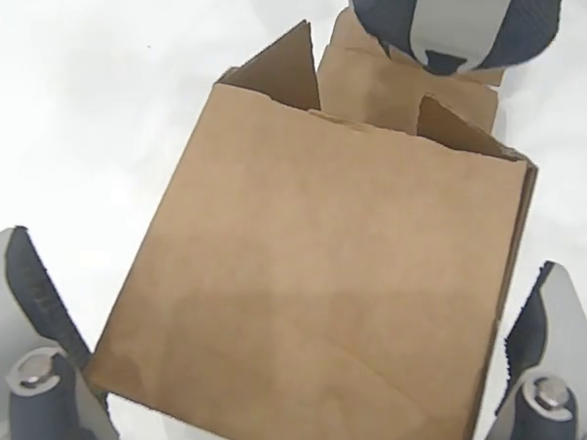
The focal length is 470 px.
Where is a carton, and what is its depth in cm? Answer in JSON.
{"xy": [310, 305], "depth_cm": 9.9}
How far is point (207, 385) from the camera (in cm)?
9.4
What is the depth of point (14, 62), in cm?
23.6
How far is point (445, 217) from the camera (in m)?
0.10
